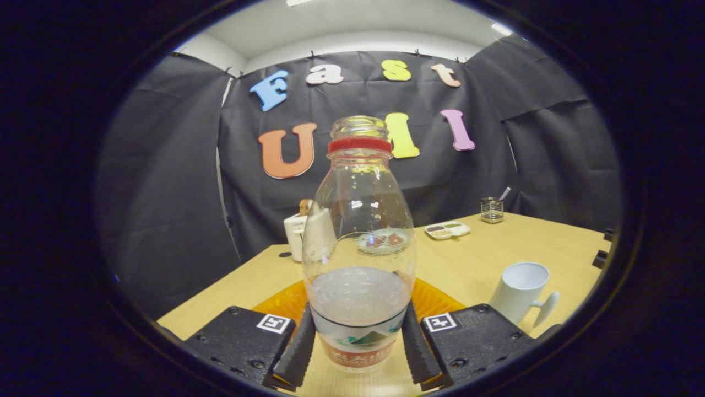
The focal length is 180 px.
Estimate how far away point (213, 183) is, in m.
0.683
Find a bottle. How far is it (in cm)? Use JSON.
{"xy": [358, 232], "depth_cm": 7.4}
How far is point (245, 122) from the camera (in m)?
0.765
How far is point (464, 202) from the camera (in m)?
0.828
